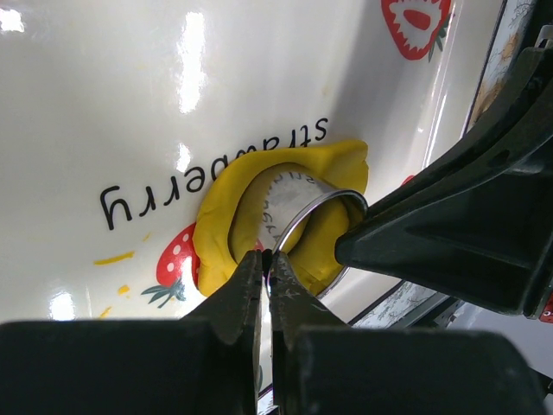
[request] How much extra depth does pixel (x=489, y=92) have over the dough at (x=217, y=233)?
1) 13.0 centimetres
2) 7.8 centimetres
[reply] 1
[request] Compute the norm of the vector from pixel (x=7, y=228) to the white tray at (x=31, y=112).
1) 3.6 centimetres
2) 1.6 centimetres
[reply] 1
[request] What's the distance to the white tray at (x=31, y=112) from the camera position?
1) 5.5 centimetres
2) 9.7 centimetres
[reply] 2
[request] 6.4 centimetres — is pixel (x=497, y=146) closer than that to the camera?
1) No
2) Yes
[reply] 1
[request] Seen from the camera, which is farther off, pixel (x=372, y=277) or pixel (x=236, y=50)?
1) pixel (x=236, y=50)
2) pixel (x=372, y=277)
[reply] 2
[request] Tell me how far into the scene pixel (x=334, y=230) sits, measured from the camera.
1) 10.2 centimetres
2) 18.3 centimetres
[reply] 2
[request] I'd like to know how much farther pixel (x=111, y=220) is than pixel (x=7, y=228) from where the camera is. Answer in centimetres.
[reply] 2.1 centimetres
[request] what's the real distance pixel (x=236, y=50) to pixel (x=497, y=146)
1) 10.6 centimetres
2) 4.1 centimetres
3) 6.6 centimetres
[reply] 1
